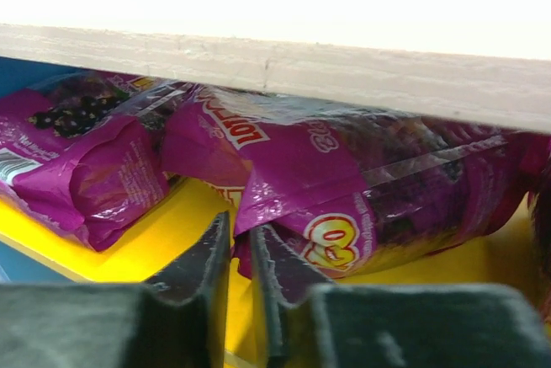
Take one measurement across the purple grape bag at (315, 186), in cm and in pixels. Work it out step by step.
Real size ≈ 17.7 cm
Endpoints: (163, 165), (510, 215)
Apparent size = sqrt((510 - 163)^2 + (215 - 165)^2) = 351 px
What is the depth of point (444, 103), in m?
0.062
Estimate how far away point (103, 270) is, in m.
0.196
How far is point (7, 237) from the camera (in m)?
0.228
